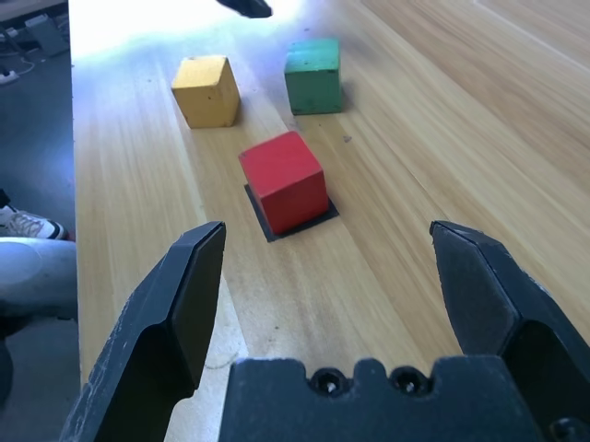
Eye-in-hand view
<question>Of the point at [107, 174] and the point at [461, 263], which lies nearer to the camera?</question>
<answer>The point at [461, 263].</answer>
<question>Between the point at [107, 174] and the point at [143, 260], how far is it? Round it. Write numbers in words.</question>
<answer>Nine centimetres.</answer>
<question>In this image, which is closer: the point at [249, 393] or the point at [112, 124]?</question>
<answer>The point at [249, 393].</answer>
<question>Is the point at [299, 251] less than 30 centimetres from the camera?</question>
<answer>Yes.</answer>
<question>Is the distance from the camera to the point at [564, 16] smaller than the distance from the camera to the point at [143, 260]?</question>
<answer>No.</answer>
